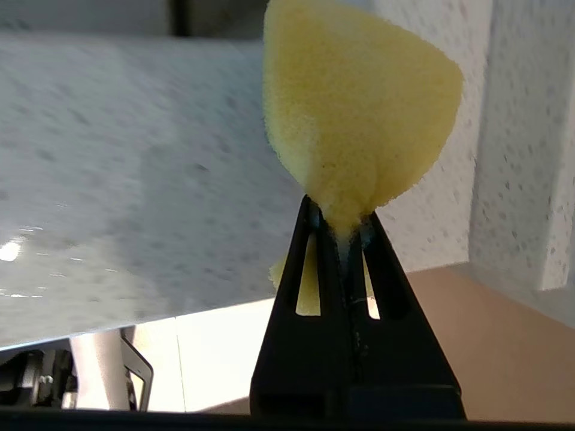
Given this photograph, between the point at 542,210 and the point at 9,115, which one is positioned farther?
the point at 542,210

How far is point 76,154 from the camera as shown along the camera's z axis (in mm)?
129

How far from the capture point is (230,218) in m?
0.150

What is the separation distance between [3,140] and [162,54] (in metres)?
0.056

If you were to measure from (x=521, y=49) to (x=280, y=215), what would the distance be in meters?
0.125

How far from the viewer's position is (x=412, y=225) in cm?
17.8

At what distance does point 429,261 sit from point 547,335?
6.6cm

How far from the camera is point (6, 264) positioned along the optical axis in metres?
0.128

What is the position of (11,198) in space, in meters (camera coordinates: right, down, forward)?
(-0.088, -0.005, 0.126)

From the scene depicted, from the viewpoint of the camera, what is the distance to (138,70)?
0.132 metres

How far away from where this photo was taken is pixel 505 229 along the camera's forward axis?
180 millimetres

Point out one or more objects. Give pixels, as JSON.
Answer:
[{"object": "yellow sponge", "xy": [357, 114]}]

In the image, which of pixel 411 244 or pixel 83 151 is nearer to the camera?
pixel 83 151

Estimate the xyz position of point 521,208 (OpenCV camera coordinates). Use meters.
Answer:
(0.105, -0.003, 0.171)

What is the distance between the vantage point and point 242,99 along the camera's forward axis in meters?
0.144

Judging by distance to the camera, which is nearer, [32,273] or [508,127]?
[32,273]

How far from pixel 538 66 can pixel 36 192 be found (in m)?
0.196

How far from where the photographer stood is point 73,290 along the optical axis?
136 millimetres
